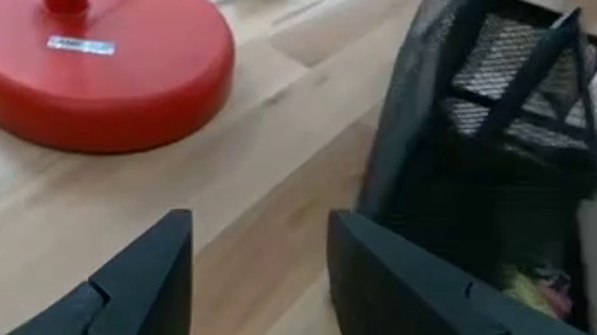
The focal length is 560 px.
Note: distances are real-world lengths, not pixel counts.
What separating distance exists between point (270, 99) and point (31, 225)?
0.152 metres

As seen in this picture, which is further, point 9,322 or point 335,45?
point 335,45

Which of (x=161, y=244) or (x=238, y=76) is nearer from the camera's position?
(x=161, y=244)

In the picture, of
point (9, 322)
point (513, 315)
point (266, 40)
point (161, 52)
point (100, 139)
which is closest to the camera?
point (513, 315)

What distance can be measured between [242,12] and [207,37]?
0.284 feet

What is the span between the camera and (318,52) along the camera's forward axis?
372mm

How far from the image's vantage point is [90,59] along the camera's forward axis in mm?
269

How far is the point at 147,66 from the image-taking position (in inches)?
10.90

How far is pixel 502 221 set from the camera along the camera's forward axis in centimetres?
20.9

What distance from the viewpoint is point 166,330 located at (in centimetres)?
7.7

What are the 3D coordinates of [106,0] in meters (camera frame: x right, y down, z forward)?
(-0.112, -0.097, 0.308)

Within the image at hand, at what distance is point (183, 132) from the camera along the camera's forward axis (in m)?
0.282

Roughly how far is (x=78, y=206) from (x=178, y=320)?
173 millimetres

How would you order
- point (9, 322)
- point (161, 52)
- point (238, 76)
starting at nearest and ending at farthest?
point (9, 322), point (161, 52), point (238, 76)

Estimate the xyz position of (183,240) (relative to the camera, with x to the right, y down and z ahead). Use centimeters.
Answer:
(-1.9, 1.2, 8.9)

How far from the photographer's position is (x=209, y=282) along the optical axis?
0.761 feet

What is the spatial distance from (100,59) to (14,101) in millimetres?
47

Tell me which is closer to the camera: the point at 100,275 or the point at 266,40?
the point at 100,275

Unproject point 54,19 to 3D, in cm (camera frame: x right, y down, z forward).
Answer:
(-13.3, -8.0, 28.5)

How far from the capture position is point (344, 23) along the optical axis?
405 mm

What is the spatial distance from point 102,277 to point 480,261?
6.69 inches

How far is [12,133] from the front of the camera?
259mm

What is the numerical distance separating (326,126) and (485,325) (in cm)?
25.6
